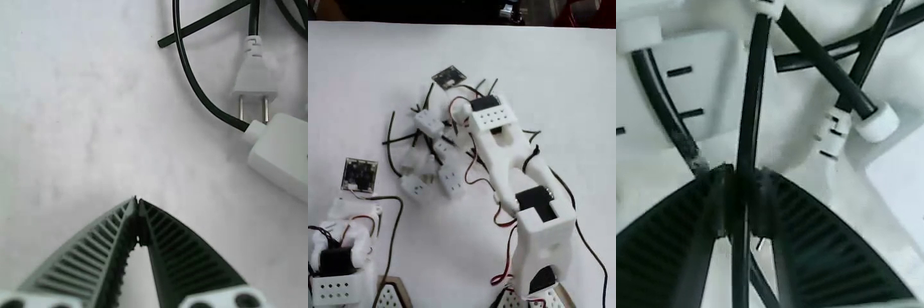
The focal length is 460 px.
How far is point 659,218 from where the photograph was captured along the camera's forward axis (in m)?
0.11

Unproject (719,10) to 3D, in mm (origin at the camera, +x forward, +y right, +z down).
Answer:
(135, -15, -43)

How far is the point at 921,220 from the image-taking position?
0.15 m

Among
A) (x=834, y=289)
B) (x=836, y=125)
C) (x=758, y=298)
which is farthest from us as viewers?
(x=758, y=298)

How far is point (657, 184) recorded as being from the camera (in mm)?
153

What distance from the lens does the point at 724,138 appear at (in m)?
0.15

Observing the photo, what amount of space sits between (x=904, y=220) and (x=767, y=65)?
0.06 metres

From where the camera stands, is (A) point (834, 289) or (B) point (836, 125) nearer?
(A) point (834, 289)

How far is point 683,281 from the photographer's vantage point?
0.303ft

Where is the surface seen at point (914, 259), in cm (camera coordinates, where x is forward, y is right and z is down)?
(17.0, 5.2, 3.7)

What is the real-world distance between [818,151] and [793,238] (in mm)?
48

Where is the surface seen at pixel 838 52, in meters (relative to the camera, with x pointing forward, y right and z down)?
(0.140, 0.021, -0.031)

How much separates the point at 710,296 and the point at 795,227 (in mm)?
76

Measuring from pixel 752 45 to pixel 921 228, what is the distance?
7.9 cm

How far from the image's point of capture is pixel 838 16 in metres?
0.14

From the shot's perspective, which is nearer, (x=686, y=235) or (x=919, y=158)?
(x=686, y=235)

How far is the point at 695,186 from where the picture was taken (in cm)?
12.2

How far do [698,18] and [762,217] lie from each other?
62 millimetres

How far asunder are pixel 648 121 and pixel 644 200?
3.7 cm

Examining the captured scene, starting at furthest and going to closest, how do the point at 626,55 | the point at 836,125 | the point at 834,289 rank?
the point at 836,125
the point at 626,55
the point at 834,289

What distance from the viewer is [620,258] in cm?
9.6

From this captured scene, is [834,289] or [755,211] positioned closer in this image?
[834,289]

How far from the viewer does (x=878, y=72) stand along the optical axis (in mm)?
146
